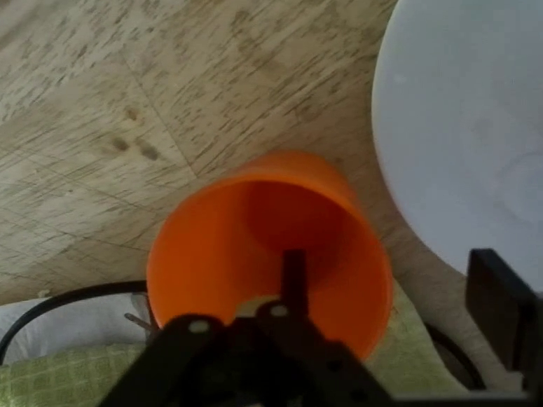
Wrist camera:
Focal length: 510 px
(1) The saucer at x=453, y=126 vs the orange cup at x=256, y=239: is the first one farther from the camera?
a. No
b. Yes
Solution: a
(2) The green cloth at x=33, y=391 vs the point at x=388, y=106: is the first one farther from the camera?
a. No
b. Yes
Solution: b
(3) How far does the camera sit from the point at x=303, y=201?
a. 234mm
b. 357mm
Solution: a
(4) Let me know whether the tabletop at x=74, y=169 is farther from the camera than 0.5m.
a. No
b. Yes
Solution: a
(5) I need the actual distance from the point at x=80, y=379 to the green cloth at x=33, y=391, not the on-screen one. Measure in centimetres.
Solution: 2.1cm
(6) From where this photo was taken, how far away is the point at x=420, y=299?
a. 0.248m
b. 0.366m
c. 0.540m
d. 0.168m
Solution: a
